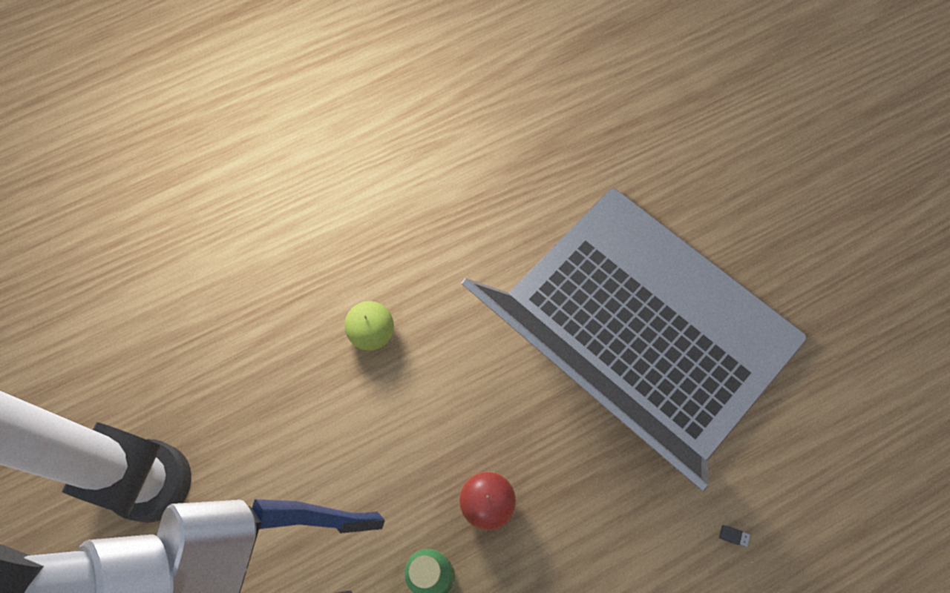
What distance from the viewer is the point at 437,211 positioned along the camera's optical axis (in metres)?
1.082

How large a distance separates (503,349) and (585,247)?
171 millimetres

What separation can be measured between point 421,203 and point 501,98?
7.76 inches

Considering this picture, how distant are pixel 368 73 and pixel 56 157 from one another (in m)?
0.450

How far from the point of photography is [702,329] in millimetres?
1003

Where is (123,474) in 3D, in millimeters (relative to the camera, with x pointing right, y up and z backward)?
(-362, -184, -832)

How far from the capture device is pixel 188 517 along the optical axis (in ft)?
1.679

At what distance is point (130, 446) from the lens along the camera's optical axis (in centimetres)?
83.7

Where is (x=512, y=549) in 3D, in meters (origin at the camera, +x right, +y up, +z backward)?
(0.043, -0.291, -0.926)

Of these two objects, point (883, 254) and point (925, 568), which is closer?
point (925, 568)

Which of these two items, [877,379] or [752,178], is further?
[752,178]

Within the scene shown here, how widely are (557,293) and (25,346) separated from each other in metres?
0.679

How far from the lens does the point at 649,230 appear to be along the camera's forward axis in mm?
1053

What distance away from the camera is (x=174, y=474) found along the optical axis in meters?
0.930

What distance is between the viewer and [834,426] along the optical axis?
969 millimetres

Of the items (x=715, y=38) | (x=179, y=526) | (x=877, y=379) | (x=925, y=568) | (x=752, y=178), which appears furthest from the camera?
(x=715, y=38)

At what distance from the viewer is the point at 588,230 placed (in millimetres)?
1054
